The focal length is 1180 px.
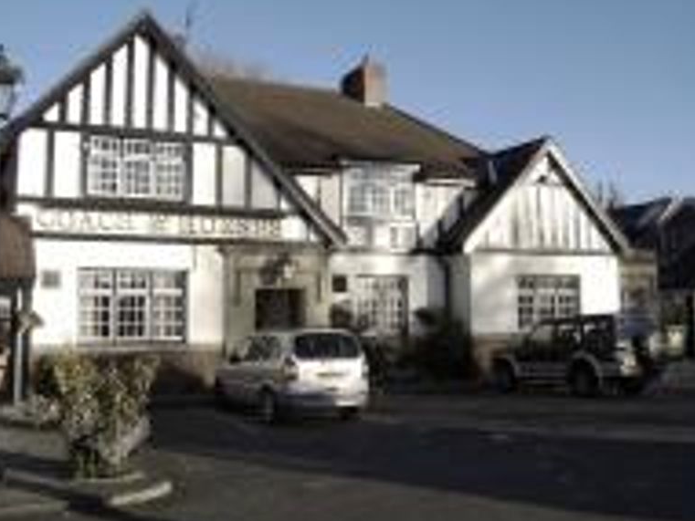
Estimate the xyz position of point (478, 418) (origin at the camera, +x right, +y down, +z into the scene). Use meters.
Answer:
(2.35, 2.84, 21.26)

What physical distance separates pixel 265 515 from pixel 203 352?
1527 centimetres

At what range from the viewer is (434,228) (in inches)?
1250

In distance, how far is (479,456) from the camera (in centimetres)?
1597

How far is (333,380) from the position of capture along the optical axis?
67.8ft

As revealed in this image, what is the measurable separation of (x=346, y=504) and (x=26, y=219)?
14.6 meters

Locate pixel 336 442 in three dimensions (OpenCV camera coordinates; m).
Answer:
(-0.17, 2.75, 17.80)

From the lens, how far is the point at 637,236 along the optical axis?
2108 inches

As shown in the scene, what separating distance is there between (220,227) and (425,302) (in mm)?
6849

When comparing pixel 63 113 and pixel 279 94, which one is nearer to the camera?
pixel 63 113

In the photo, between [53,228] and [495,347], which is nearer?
[53,228]

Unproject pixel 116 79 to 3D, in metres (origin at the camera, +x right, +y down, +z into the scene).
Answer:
(-5.10, -3.99, 26.05)

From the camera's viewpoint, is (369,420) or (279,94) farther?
(279,94)

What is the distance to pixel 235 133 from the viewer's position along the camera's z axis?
2727 centimetres

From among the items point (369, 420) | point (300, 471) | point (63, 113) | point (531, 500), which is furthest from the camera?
point (63, 113)

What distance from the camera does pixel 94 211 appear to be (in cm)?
2555

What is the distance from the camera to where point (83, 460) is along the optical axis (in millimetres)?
13546

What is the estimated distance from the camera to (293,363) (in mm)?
20532

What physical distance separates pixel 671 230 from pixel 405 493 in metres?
42.4

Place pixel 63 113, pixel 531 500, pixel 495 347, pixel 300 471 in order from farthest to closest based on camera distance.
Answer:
pixel 495 347 > pixel 63 113 > pixel 300 471 > pixel 531 500

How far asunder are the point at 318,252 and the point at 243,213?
2144mm

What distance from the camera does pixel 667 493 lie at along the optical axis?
1267 centimetres

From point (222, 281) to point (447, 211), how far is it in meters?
7.67
